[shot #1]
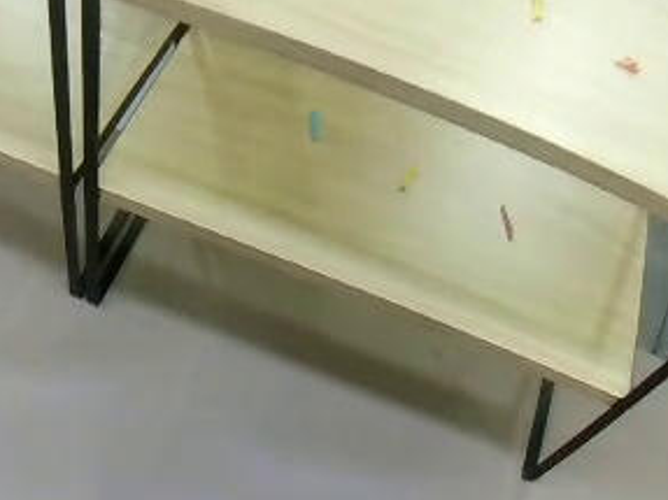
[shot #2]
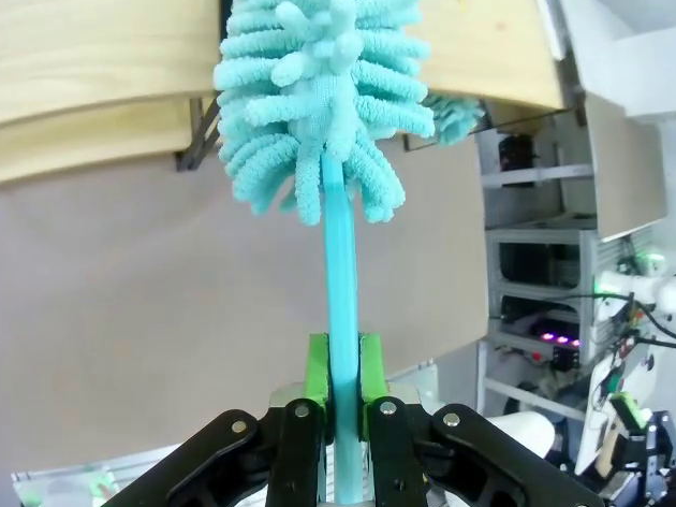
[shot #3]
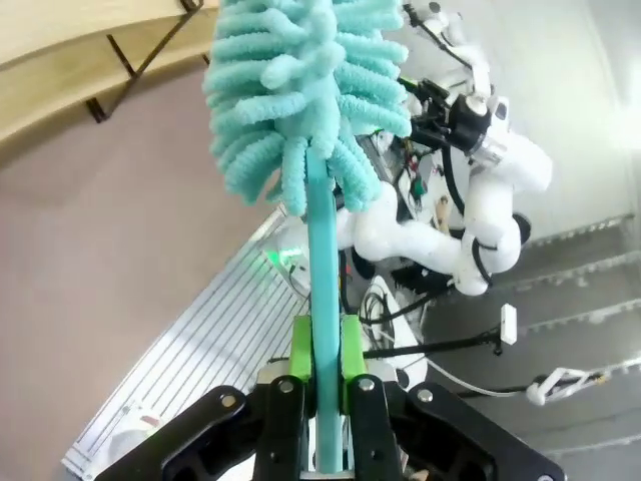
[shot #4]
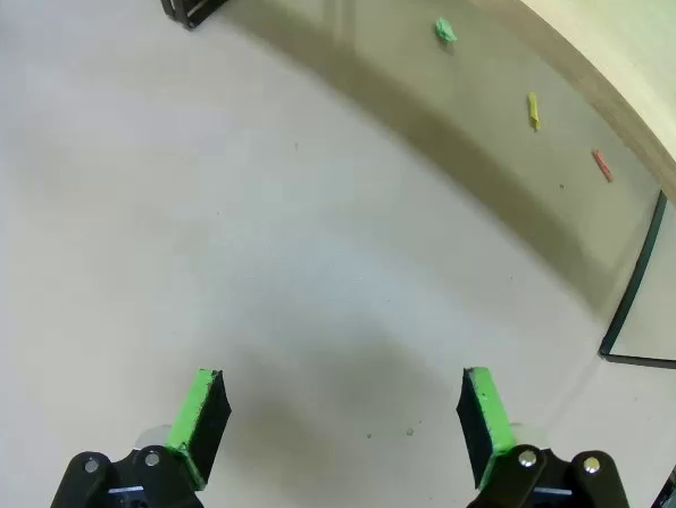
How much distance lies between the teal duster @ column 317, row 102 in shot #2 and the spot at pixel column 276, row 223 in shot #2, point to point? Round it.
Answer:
51 cm.
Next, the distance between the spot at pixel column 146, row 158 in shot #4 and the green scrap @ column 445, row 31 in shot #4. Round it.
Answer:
24 cm.
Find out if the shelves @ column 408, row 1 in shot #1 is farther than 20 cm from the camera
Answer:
Yes.
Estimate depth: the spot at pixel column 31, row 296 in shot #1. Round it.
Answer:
67 cm.
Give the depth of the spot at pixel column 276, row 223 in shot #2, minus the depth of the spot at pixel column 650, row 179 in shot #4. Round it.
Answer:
31 cm.
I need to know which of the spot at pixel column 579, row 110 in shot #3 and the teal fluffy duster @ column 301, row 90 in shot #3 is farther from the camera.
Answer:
The spot at pixel column 579, row 110 in shot #3.
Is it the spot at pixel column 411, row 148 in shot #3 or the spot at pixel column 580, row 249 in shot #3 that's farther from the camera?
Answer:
The spot at pixel column 580, row 249 in shot #3.
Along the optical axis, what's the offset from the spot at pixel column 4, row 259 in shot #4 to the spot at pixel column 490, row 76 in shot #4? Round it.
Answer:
7 cm.
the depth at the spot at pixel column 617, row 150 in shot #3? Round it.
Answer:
265 cm.
